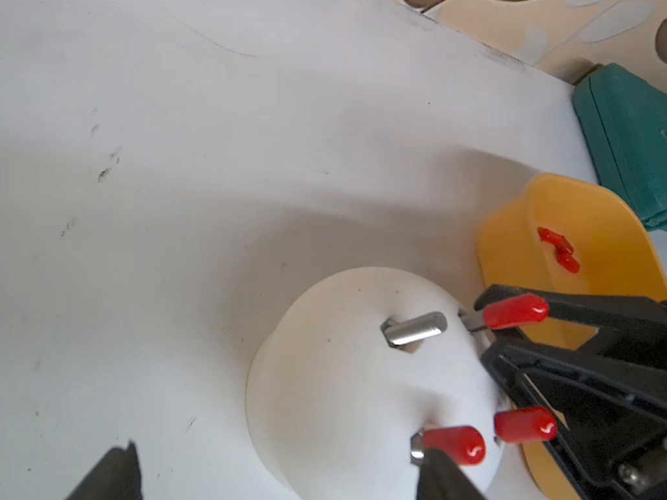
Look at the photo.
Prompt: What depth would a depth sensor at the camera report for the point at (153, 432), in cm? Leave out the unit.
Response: 22.2

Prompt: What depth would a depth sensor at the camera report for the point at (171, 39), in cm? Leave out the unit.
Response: 30.6

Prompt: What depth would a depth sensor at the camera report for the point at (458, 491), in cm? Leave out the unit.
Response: 8.4

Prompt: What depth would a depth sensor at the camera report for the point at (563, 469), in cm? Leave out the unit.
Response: 21.1

